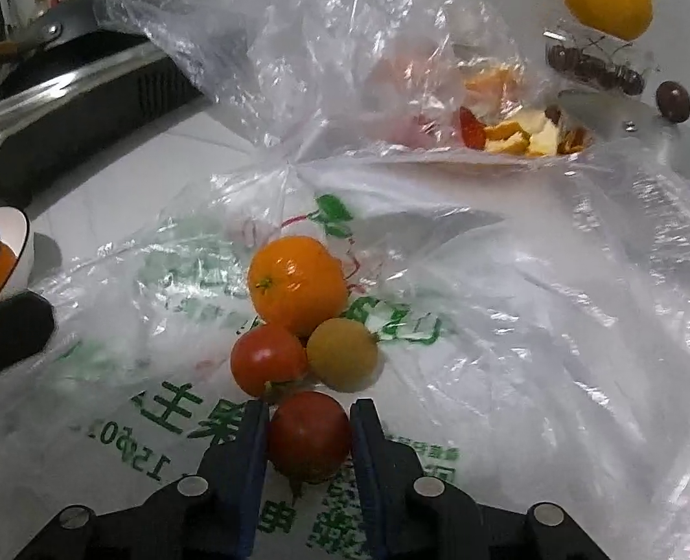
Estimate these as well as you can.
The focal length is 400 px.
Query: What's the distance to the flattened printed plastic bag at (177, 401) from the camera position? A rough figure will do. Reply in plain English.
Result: 0.14 m, roughly.
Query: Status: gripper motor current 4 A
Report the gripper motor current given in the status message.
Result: The gripper motor current is 4 A.
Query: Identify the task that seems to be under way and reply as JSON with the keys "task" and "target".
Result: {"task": "grasping or placing a piece of round fruit", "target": "reddish round fruit between the gripper jaws"}
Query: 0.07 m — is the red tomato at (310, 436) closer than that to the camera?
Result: Nope
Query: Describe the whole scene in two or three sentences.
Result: A black two-jawed gripper reaches in from the bottom of the view, with a reddish round fruit between its jaws. An orange citrus fruit, a red round fruit and a yellowish-brown one sit just beyond it on a plastic bag with green printing. Behind them are crumpled clear plastic, some colorful scraps that look like peelings, and dark round items in a clear container.
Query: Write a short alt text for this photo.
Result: Black gripper jaws close around a reddish round fruit beside other small fruit on a printed plastic bag.
